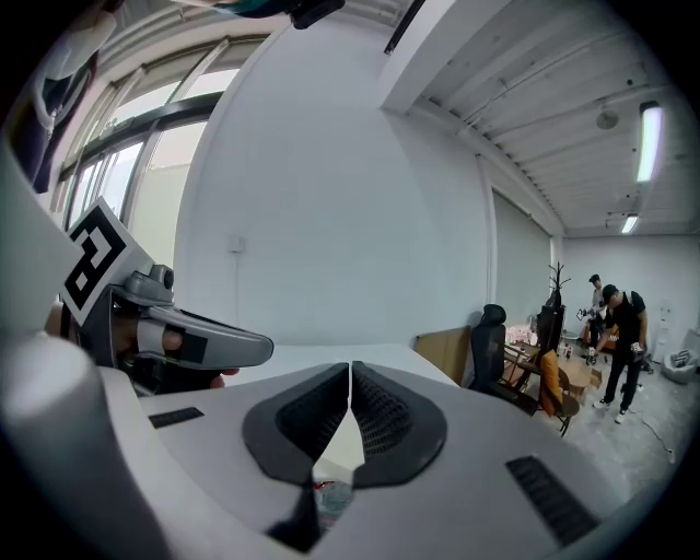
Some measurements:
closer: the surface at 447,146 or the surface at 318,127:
the surface at 318,127
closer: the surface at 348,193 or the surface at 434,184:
the surface at 348,193
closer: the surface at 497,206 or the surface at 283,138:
the surface at 283,138
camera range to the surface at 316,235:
0.824 m
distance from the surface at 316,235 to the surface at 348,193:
0.306 m
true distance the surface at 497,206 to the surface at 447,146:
1.052 m
